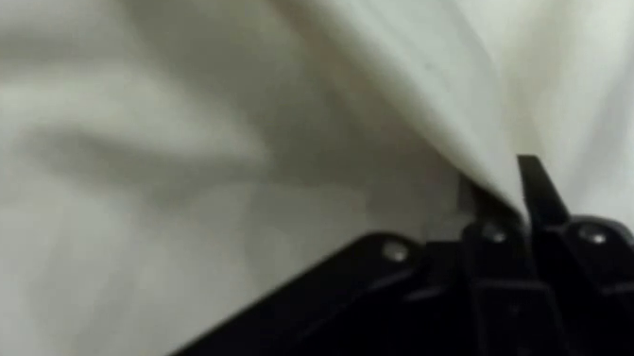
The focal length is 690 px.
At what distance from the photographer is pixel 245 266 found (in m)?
0.253

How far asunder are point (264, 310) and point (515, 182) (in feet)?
0.222

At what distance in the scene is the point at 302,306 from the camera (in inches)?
4.15

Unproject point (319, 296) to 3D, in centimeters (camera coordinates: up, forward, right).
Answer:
(-1.8, 10.8, 0.1)

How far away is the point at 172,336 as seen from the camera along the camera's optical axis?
0.252 metres

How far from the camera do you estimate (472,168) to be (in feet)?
0.515

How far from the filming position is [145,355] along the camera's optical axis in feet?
0.822

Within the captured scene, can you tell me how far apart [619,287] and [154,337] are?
0.604ft

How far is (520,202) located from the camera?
140mm

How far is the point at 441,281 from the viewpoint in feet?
0.395

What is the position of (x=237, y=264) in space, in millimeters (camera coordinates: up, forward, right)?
(-31, 253, -28)

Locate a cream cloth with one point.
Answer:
[59, 206]

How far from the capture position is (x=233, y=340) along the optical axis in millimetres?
99
